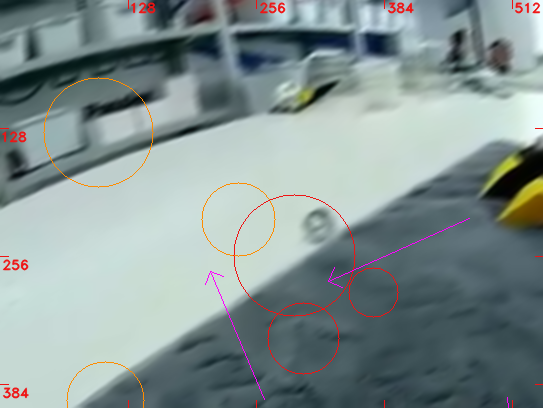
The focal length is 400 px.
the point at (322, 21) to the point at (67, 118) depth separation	1.2 meters
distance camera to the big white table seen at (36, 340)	0.2 meters
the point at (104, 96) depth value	2.5 meters
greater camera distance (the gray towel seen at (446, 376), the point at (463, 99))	the point at (463, 99)
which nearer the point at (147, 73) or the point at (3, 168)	the point at (3, 168)
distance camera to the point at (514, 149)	0.4 meters
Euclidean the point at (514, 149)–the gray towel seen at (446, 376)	0.4 meters
